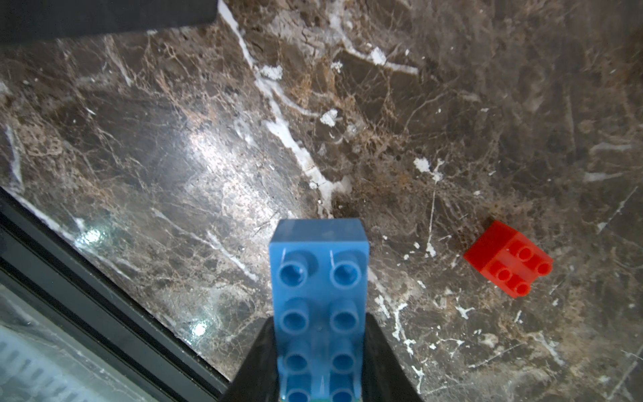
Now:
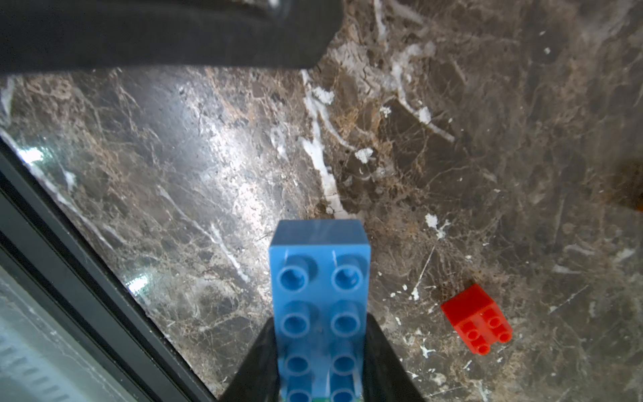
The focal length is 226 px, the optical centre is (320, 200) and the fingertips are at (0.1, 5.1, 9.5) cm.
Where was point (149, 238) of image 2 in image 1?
[157, 260]
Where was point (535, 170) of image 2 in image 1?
[521, 73]
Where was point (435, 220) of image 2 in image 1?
[426, 163]
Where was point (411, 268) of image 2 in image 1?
[416, 222]
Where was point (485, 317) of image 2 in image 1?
[512, 250]
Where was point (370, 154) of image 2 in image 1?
[335, 115]
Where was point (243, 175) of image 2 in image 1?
[222, 175]
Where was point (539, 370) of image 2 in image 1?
[610, 304]
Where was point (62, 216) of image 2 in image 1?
[82, 260]
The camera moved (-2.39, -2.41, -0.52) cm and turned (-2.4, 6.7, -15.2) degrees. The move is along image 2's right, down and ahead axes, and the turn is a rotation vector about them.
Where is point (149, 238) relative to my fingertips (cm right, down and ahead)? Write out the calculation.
Same point in image 1: (157, 260)
Lens distortion: small
Without the rotation = (157, 260) rotated by (2.4, -6.7, 15.2) degrees = (104, 203)
Shift in x = 104 - 149 = -45 px
Pixels from centre = 104 - 320 = -216 px
Depth = (focal length * move right - pixels from centre * move ahead) / shift = (226 * (-2.39) - (-216) * (-0.52)) / (-45) = (-540.14 - 112.32) / (-45) = -652.46 / (-45) = 14.5 cm
Right of the camera: about -11.1 cm
Down from the camera: about 2.3 cm
Offset = (right, down, depth) - fingertips = (-11.1, 2.3, 14.5) - (0.1, 5.1, 9.5) = (-11.2, -2.8, 5.0) cm
Would closing now pinch that exact spot? no
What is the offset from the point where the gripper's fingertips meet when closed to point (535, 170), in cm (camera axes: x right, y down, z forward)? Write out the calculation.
Same point in image 1: (521, 73)
Lens distortion: small, but non-square pixels can throw off triangulation
Depth by eye: about 14.2 cm
Right of the camera = (x - centre x) * depth / focal length = (535 - 320) * 14.2 / 226 = 13.5 cm
Down from the camera = (y - centre y) * depth / focal length = (170 - 200) * 14.2 / 226 = -1.9 cm
Offset = (right, down, depth) - fingertips = (13.5, -1.9, 14.2) - (0.1, 5.1, 9.5) = (13.4, -7.0, 4.7) cm
Would closing now pinch that exact spot? no
